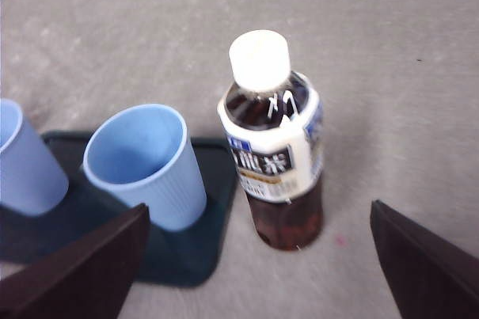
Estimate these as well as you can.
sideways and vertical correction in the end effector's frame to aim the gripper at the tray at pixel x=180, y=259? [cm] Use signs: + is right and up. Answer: (-7.2, -15.6)
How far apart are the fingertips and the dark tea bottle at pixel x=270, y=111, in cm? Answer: 7.9
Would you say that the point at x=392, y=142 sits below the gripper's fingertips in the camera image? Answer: no
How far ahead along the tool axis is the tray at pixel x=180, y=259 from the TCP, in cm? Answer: 15.5
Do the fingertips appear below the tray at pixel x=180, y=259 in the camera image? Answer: no
